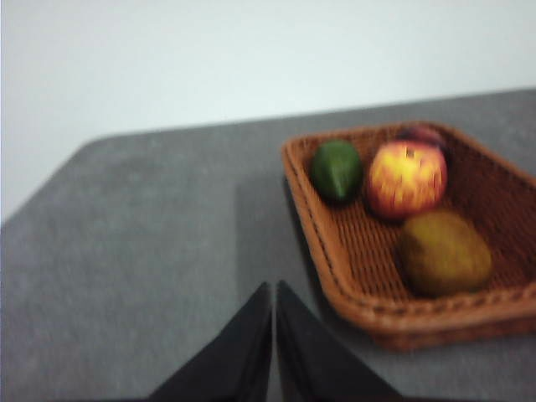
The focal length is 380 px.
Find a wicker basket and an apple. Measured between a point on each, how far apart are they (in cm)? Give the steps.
Wicker basket: pixel (350, 244), depth ≈ 33.9 cm
Apple: pixel (406, 180), depth ≈ 32.2 cm
Offset in the image plane ≈ 7.2 cm
Depth offset = 33.9 − 32.2 = 1.7 cm
Total distance = √(offset in the image plane² + depth offset²) = √(7.2² + 1.7²) = 7.4 cm
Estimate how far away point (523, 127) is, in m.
0.58
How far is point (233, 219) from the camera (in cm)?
41.4
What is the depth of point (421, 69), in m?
0.72
